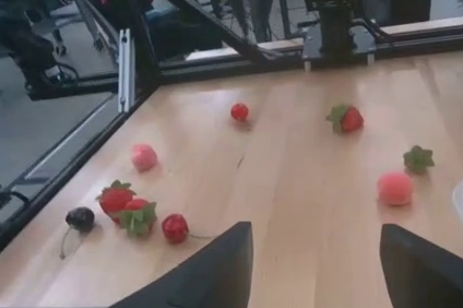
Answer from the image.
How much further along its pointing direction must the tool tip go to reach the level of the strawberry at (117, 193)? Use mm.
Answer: The strawberry at (117, 193): 242 mm.
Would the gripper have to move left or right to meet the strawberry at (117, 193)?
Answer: That's left.
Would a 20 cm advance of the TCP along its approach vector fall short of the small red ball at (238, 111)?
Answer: Yep
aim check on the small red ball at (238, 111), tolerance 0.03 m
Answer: Nope
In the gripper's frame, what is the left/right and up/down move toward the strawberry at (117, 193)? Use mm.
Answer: Shift 183 mm left and 77 mm down.
